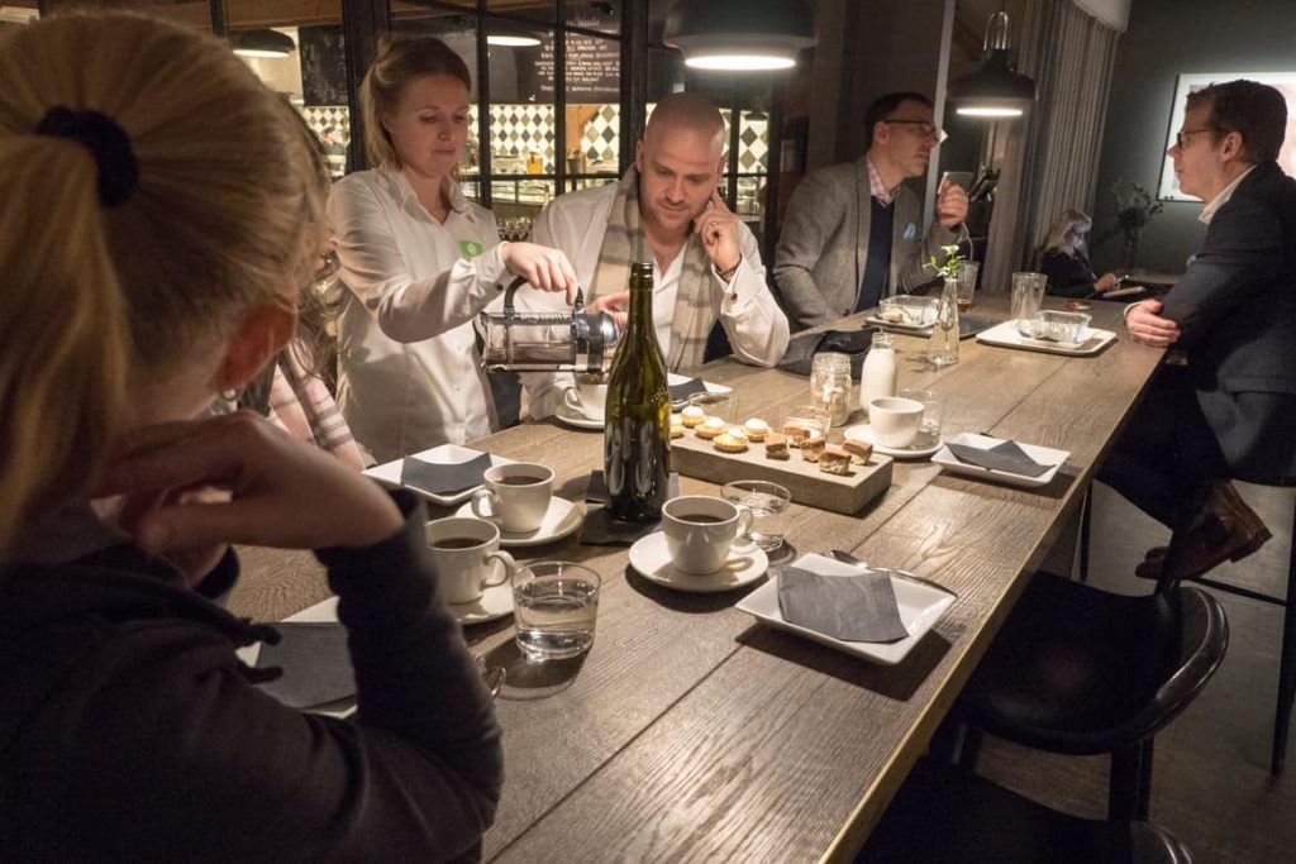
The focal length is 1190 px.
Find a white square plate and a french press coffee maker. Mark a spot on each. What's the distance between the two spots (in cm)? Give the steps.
White square plate: at (906, 600), depth ≈ 118.4 cm
French press coffee maker: at (547, 338), depth ≈ 146.4 cm
Offset in the image plane ≈ 47.5 cm
Depth offset = 146.4 - 118.4 = 28.0 cm
Total distance = √(offset in the image plane² + depth offset²) = √(47.5² + 28.0²) = 55.1 cm
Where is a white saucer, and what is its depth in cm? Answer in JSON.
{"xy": [689, 582], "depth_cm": 122.1}
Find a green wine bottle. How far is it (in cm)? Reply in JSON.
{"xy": [637, 415], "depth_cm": 141.6}
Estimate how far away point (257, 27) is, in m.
2.18
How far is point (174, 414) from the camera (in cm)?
78.6
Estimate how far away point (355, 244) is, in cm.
192.9
